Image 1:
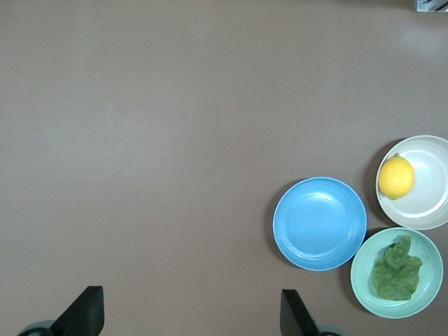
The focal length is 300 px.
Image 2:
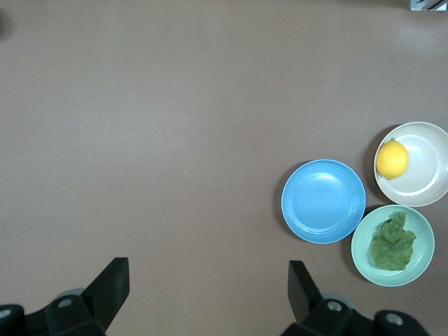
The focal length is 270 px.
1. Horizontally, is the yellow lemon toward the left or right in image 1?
right
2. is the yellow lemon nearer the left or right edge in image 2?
right
